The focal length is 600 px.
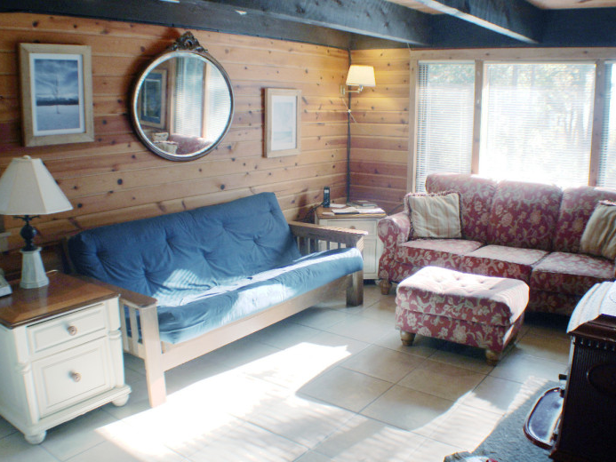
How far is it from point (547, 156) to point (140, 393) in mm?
3553

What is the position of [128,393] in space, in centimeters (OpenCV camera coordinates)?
(-89, 80, 300)

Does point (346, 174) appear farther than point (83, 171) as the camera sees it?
Yes

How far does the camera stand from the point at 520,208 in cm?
460

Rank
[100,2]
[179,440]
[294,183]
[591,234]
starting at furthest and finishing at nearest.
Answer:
[294,183] → [591,234] → [100,2] → [179,440]

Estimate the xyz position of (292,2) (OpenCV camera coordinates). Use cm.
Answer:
(-8, -120, 313)

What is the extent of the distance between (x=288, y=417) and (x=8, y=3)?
2.42 m

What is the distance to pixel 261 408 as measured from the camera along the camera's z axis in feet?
9.77

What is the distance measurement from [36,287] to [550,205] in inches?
140

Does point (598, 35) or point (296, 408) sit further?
point (598, 35)

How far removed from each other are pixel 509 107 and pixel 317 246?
6.40 feet

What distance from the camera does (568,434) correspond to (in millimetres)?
1847

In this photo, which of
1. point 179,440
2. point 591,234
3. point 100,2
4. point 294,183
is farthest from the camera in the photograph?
point 294,183

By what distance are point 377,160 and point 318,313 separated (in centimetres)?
181

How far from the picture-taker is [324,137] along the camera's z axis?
17.3 feet

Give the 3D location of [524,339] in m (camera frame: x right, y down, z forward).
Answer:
(1.39, 0.70, 3.80)

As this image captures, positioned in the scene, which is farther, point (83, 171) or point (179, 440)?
point (83, 171)

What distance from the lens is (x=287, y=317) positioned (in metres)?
4.19

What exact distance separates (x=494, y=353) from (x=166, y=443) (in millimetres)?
1870

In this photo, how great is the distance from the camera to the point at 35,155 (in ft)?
10.5

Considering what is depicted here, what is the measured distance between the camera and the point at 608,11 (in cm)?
435

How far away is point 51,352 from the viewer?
8.89ft

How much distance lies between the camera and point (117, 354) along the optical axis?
9.66 ft
